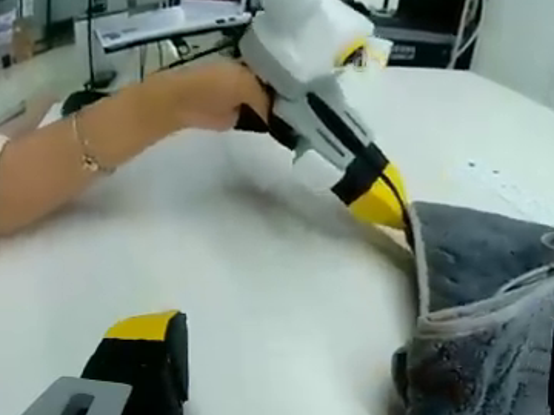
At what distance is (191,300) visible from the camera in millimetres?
218

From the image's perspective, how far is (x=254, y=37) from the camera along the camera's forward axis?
188 millimetres

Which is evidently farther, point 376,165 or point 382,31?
point 382,31

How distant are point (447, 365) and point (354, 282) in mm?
107

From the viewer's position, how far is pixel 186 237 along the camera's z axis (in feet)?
0.880

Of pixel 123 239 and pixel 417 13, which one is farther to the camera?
pixel 417 13

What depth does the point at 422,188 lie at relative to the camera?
32.7 centimetres

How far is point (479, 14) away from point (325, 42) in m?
2.626

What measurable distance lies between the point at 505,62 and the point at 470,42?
1.110 ft

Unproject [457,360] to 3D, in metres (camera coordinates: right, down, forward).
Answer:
(0.082, 0.078, 0.128)

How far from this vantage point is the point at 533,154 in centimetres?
40.4

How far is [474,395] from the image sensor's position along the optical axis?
12.0 cm

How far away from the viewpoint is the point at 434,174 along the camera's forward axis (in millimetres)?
350

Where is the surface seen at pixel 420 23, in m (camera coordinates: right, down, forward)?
(1.181, -1.603, 2.288)

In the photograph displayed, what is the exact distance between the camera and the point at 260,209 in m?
0.299

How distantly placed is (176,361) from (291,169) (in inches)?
11.11

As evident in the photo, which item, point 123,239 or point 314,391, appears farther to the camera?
point 123,239

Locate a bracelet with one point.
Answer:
[83, 145]
